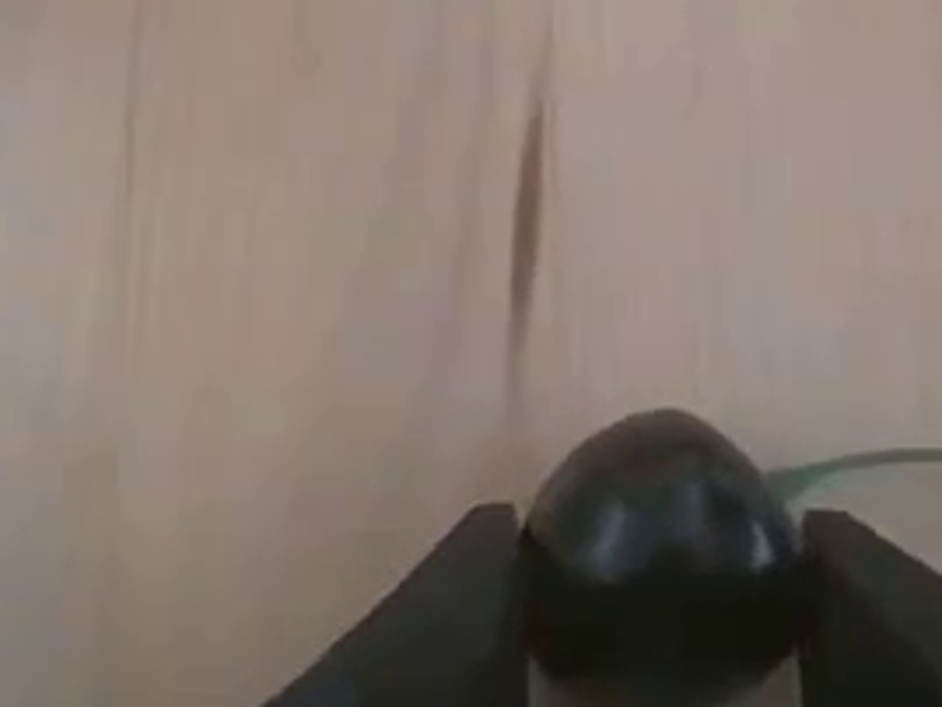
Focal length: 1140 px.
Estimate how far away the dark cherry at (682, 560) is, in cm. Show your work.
Physical size ≈ 2.3 cm
Endpoints: (523, 560), (800, 560)
Size in the image = 800 − 523 = 277 px
Depth = focal length × physical size ÷ size in the image = 1140 × 2.3 ÷ 277 = 9.5 cm
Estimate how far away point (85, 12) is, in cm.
11.3
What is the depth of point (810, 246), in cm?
10.5
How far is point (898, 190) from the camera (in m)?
0.104
